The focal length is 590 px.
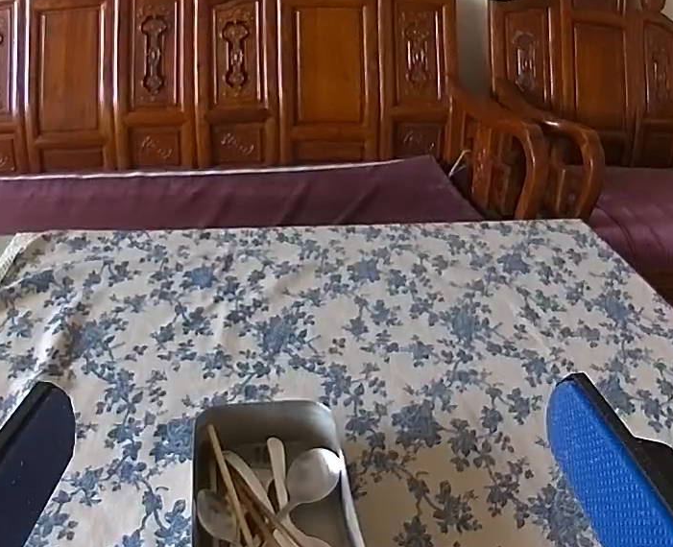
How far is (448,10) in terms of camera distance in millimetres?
1471

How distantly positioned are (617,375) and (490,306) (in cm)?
19.9

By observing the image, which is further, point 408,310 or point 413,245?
point 413,245

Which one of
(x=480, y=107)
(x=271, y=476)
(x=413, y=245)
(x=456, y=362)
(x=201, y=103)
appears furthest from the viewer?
(x=201, y=103)

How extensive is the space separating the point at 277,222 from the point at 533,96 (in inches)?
33.82

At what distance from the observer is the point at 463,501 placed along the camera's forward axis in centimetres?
49.0

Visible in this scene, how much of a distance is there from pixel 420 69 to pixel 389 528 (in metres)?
1.306

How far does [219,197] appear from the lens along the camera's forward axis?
4.372ft

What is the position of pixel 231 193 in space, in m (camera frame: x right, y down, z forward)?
(-0.245, -0.186, 1.361)

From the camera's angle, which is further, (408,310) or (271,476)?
(408,310)

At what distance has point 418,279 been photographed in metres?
0.824

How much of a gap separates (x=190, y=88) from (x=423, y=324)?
1.036 m

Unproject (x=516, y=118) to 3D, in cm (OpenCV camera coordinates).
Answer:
(36.0, -30.3, 110.9)

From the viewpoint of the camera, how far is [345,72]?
4.899 ft

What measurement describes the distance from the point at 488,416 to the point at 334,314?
24.4 centimetres

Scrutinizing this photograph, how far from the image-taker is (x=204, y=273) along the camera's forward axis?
0.814 metres

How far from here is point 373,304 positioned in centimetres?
76.5

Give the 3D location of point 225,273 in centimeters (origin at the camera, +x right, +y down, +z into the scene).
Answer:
(-15.5, 0.2, 81.6)

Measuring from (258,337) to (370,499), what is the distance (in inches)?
10.51

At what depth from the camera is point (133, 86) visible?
1442mm

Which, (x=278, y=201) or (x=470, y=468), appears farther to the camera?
(x=278, y=201)

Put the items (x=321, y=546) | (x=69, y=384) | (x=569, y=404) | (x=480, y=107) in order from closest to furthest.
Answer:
(x=569, y=404), (x=321, y=546), (x=69, y=384), (x=480, y=107)

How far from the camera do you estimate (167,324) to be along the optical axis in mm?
706
